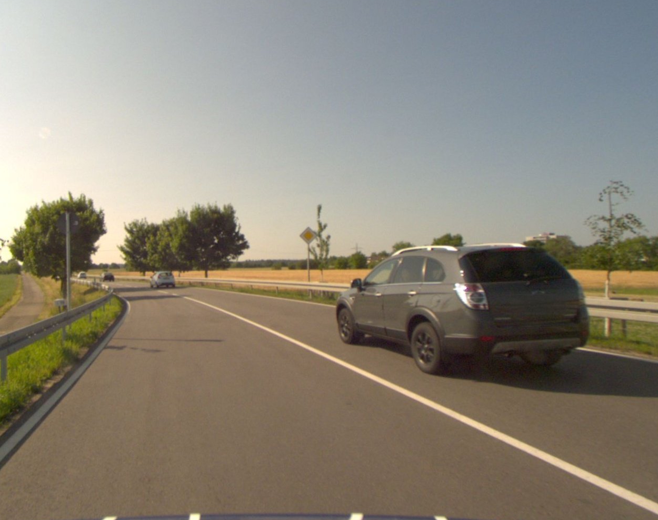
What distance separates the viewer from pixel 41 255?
2589 centimetres

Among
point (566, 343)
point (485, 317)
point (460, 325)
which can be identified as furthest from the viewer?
point (460, 325)

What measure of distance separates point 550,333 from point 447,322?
1331 millimetres

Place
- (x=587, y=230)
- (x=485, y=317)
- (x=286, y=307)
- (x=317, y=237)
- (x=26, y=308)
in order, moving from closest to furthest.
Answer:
(x=485, y=317) → (x=587, y=230) → (x=286, y=307) → (x=317, y=237) → (x=26, y=308)

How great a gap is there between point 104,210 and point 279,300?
2722cm

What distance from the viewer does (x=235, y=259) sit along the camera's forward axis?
161 ft

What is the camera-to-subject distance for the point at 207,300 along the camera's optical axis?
22.9 m

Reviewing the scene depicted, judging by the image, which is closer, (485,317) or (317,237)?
(485,317)

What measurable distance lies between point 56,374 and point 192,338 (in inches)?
175

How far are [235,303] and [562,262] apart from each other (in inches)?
672

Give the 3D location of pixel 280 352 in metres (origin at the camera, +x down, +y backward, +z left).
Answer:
(1.80, -9.39, 1.03)

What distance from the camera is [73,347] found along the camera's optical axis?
363 inches

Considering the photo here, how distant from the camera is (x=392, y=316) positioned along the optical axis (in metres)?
7.88

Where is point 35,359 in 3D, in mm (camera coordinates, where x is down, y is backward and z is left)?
(1700, -7158, 5006)

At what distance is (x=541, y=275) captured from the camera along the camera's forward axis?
18.4 ft

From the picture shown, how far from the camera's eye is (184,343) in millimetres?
10507

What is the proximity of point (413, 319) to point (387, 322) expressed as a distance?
80 centimetres

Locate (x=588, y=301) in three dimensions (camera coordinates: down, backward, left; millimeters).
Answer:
(417, -5498, -2347)

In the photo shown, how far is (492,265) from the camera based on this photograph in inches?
244

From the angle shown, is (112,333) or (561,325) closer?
(561,325)

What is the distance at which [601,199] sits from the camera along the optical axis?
43.9 feet

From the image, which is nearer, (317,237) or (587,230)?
(587,230)

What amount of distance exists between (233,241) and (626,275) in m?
42.8
